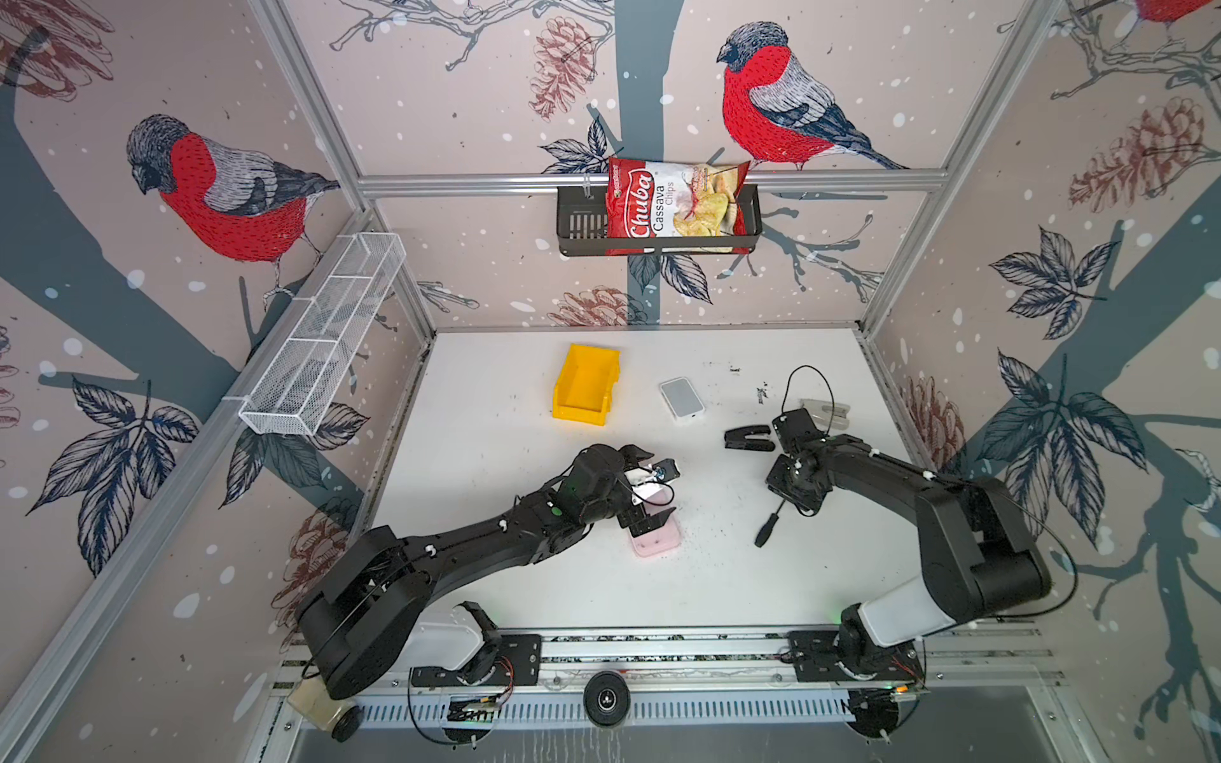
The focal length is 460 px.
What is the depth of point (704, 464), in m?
1.008
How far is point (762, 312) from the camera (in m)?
1.257
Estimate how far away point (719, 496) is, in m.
0.929
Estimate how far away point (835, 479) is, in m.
0.652
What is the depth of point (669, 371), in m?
1.142
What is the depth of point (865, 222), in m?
1.049
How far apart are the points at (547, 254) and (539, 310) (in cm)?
18.5
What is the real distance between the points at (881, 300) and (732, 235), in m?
0.536
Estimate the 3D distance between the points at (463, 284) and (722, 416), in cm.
72.2
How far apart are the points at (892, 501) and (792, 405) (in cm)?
52.7
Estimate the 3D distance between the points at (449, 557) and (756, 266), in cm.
95.7
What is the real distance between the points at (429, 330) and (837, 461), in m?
1.050
